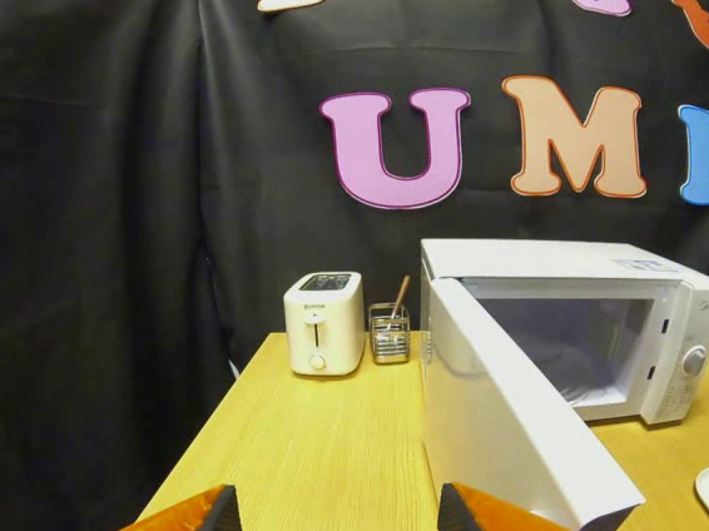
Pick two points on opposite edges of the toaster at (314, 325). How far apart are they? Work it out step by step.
True size ≈ 12.8 cm
Edge pixels: (285, 327), (362, 323)
Size in pixels = √((362 - 285)² + (327 - 323)²) = 77 px
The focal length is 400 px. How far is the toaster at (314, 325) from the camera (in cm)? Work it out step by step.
Depth = focal length · true size / size in pixels = 400 · 12.8 / 77 = 66.5 cm
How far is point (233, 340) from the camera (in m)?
0.957
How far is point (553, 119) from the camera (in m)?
0.640
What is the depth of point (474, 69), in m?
0.638
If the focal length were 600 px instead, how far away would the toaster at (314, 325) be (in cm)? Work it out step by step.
Depth = focal length · true size / size in pixels = 600 · 12.8 / 77 = 99.7 cm
